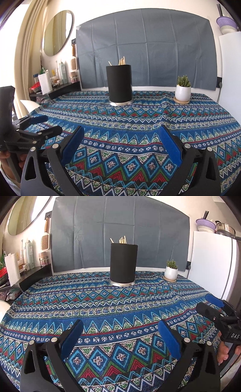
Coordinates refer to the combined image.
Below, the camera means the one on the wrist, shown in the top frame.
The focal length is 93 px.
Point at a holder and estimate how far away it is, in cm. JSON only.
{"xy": [119, 84], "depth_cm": 36.0}
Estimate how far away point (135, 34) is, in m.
0.507
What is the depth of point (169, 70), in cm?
53.5
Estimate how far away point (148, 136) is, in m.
0.201
